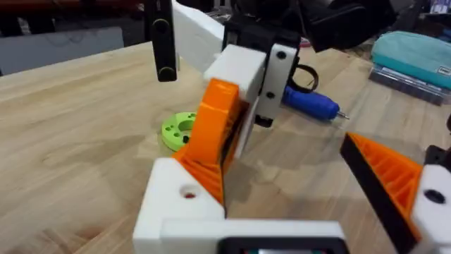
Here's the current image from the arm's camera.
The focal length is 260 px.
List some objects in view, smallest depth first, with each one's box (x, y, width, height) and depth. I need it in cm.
- green plastic ring: [161, 112, 35, 40]; 39.9 cm
- blue screwdriver: [282, 86, 68, 35]; 50.8 cm
- teal pencil case: [371, 31, 80, 57]; 67.4 cm
- clear plastic box: [369, 64, 82, 42]; 67.7 cm

